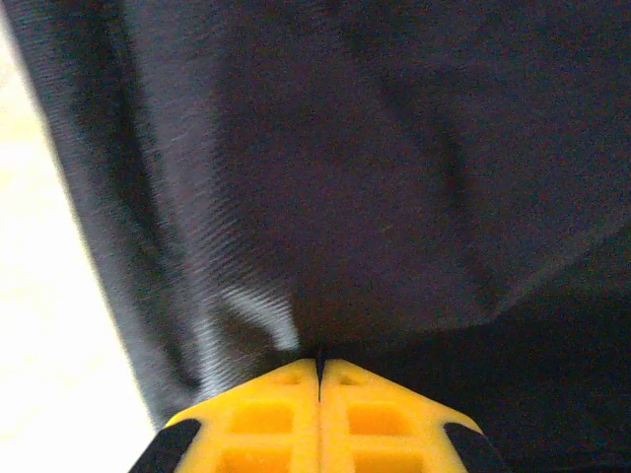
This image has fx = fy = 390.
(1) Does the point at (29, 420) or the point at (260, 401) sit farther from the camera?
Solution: The point at (29, 420).
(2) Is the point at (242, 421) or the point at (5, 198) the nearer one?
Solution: The point at (242, 421).
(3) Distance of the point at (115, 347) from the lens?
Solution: ~186 millimetres.
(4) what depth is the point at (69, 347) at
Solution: ~187 millimetres.
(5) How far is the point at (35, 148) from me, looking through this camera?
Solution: ~174 millimetres.
